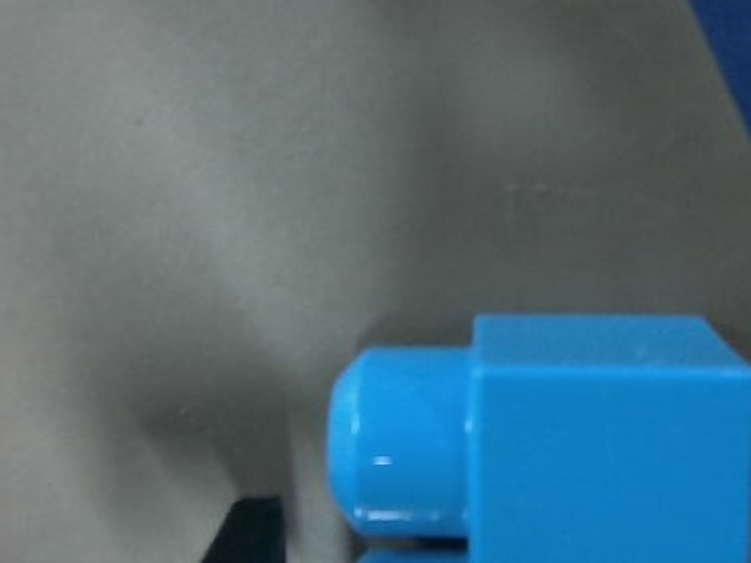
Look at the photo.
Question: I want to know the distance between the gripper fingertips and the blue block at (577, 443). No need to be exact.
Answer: The blue block at (577, 443) is 0.05 m away.

